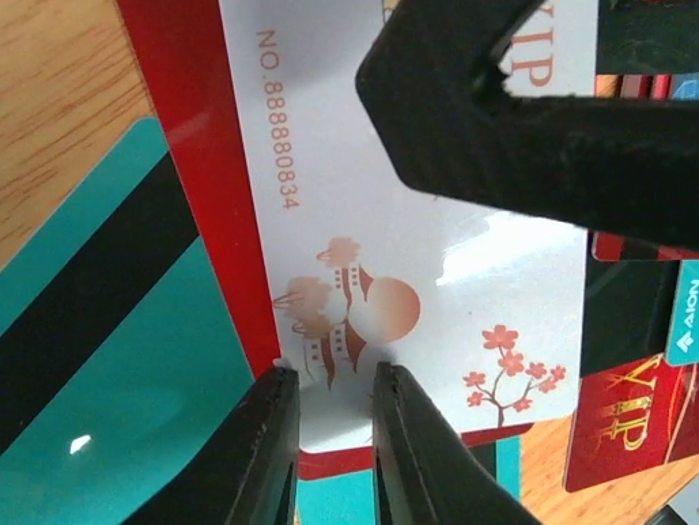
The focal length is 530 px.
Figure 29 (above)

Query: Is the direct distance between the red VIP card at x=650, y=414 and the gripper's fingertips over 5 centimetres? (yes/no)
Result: Yes
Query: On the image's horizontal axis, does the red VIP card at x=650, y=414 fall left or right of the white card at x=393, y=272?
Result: Right
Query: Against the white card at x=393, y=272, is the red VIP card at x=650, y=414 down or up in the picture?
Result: Down
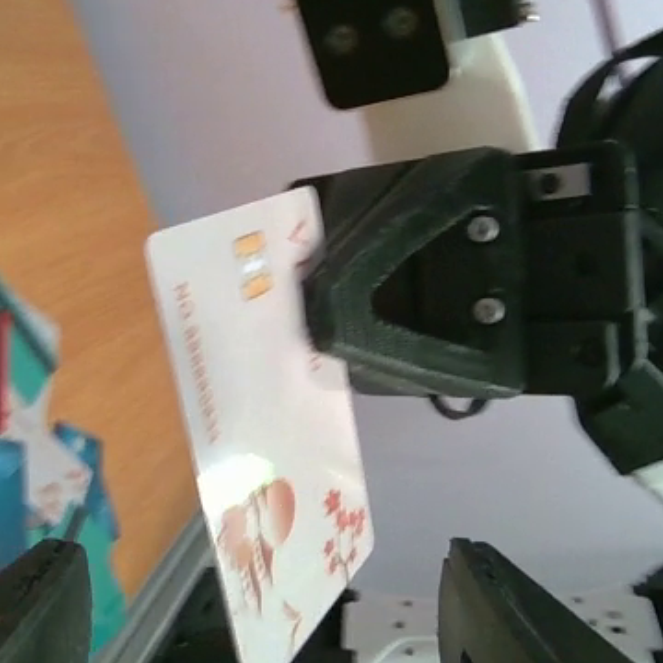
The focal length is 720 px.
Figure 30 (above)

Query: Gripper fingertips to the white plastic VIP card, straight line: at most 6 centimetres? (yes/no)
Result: Yes
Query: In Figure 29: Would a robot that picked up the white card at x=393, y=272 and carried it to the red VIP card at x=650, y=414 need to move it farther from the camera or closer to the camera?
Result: Farther
